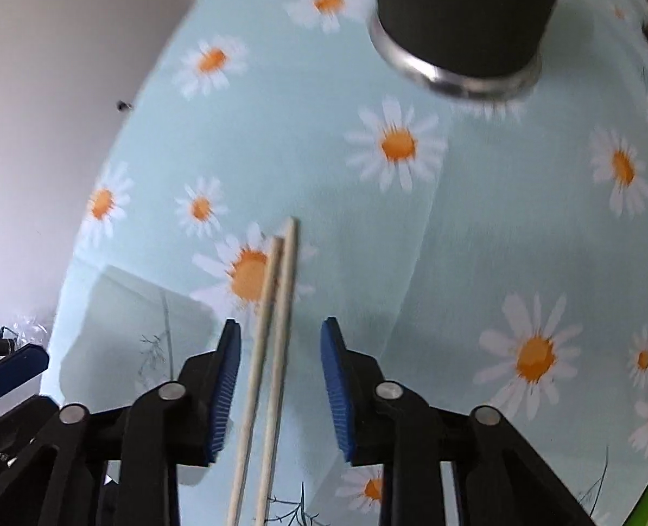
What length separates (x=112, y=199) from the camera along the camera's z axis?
200 millimetres

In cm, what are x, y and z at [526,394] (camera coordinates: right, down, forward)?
(10.6, 6.8, 13.9)

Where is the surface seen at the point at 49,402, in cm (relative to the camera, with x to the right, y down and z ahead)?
(-11.5, 6.4, 9.8)

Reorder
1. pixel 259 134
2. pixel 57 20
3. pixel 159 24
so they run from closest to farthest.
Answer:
pixel 259 134
pixel 57 20
pixel 159 24

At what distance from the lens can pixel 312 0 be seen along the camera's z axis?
194mm

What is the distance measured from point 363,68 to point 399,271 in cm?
12.4

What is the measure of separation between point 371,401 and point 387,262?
9.0cm

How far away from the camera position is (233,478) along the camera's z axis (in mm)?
158

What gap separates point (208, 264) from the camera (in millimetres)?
178

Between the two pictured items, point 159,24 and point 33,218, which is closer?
point 33,218

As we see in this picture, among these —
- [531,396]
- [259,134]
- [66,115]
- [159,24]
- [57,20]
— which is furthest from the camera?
[159,24]

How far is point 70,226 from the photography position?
1147 millimetres

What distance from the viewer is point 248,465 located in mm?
158

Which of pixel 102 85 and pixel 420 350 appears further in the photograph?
pixel 102 85

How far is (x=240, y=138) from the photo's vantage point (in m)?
0.19

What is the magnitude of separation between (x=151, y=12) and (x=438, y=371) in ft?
5.68

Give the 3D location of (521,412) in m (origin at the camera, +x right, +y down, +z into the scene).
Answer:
(0.105, 0.077, 0.138)

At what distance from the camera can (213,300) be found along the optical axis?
0.17 metres

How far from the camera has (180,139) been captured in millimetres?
195

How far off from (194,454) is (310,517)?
0.13 meters

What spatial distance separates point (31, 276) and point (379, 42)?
1.52 m

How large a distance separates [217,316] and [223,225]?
5.1cm
